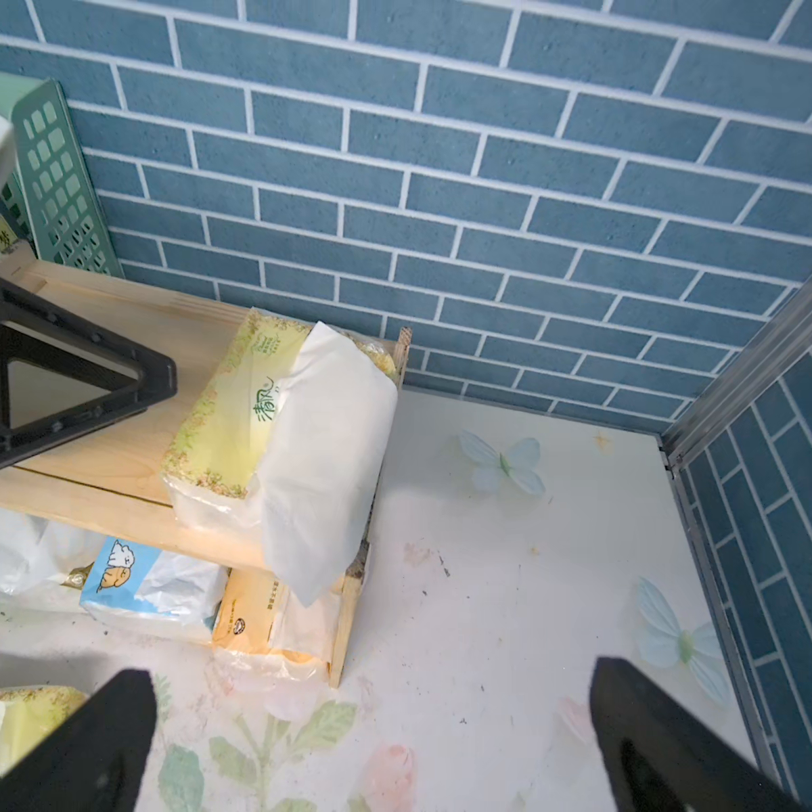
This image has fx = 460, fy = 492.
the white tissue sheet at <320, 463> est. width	5.7 cm.
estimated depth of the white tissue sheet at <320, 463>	22.1 cm.
